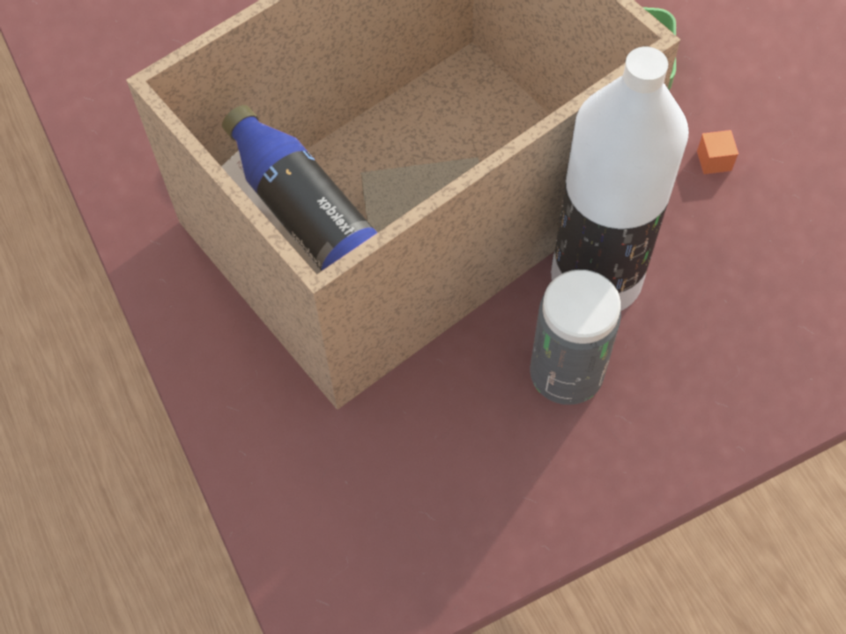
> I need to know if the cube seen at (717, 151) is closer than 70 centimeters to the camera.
No.
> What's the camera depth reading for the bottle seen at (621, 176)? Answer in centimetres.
90.6
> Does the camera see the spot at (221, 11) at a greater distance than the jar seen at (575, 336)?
Yes.
